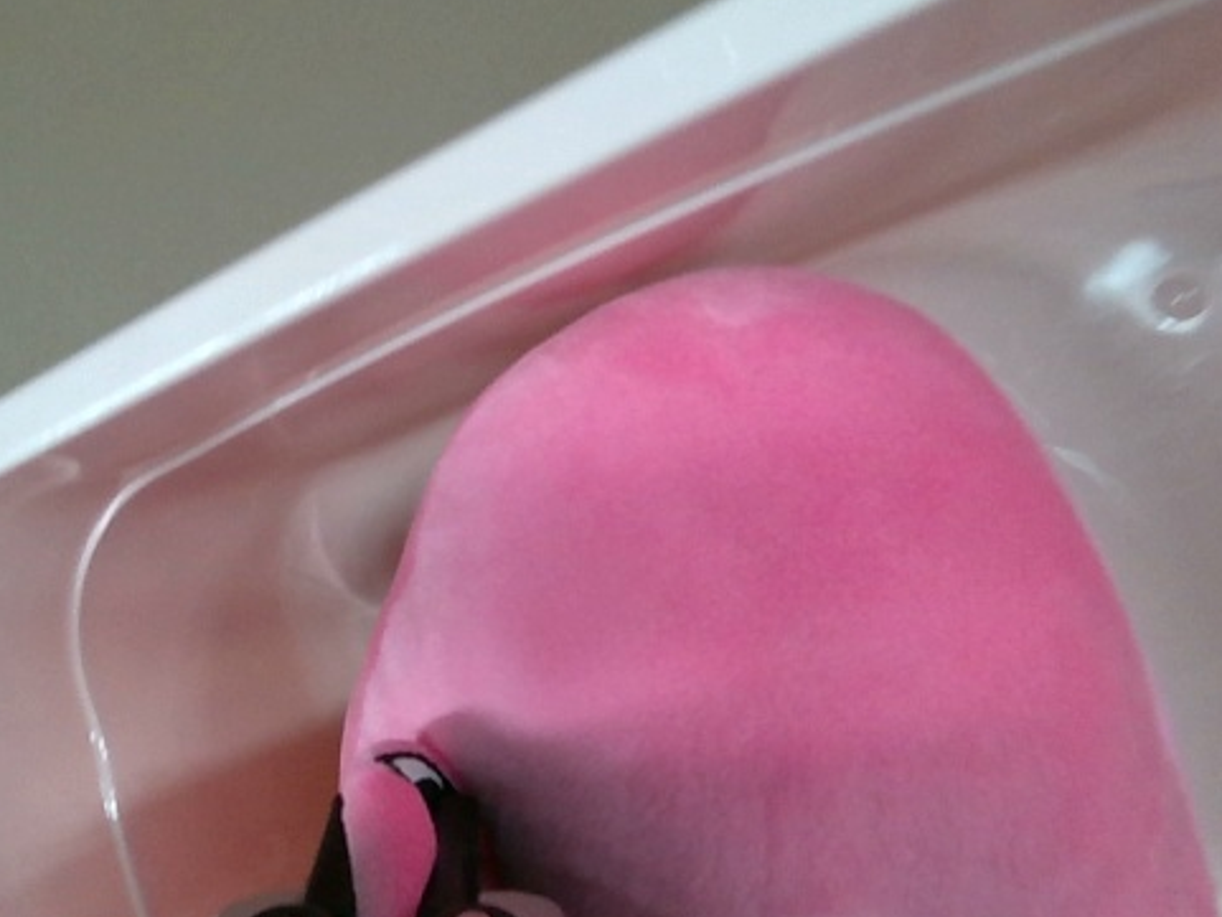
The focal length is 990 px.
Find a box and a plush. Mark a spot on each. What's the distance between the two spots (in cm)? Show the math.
Box: pixel (989, 107), depth: about 15.7 cm
Plush: pixel (753, 621), depth: about 15.8 cm
Offset across the image: about 9.1 cm
Depth offset = 15.8 - 15.7 = 0.1 cm
Total distance = sqrt(offset across the image^2 + depth offset^2) = sqrt(9.1^2 + 0.1^2) = 9.1 cm
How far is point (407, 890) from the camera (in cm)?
12.5
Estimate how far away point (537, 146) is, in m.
0.124
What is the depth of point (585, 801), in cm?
15.3
